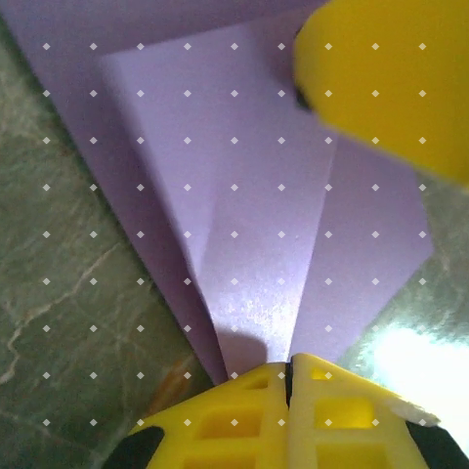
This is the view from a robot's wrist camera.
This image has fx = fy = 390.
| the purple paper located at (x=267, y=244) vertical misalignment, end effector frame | up by 3 centimetres |
